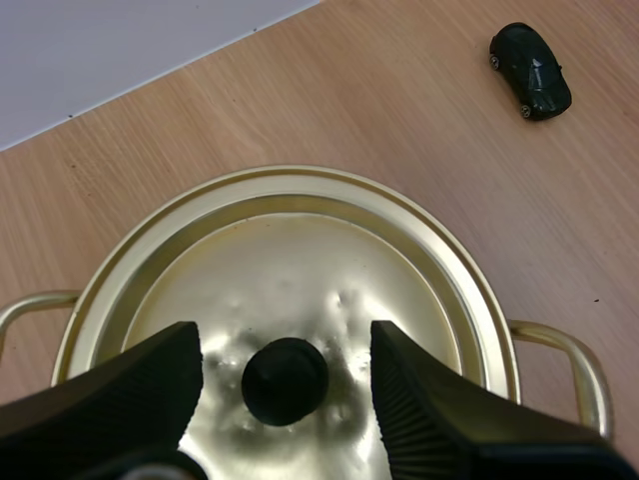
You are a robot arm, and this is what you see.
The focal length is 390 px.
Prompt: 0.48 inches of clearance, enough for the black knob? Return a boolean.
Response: False

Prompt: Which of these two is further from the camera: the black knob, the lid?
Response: lid

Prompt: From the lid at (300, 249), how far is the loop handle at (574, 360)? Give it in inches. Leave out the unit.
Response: 4.2

